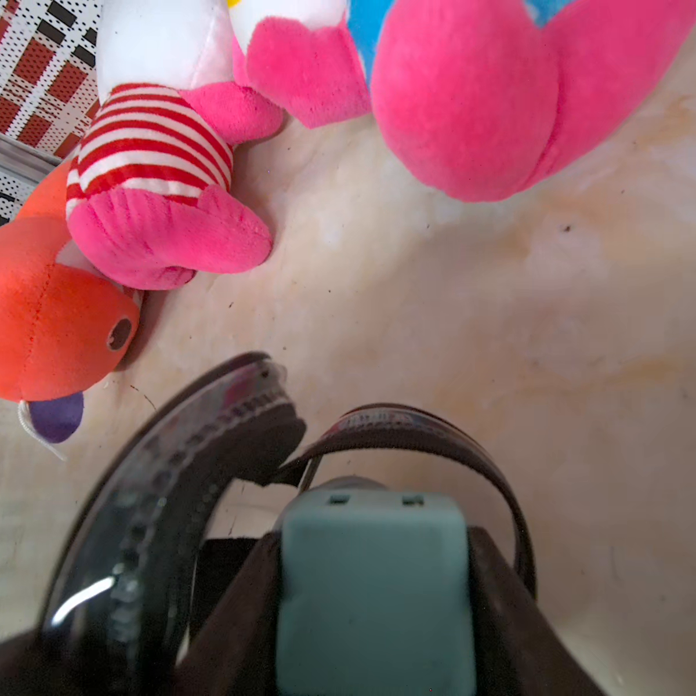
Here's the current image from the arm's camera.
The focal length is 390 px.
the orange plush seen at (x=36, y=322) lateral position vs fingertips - left by 19 cm
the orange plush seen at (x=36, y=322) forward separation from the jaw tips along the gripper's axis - 13 cm
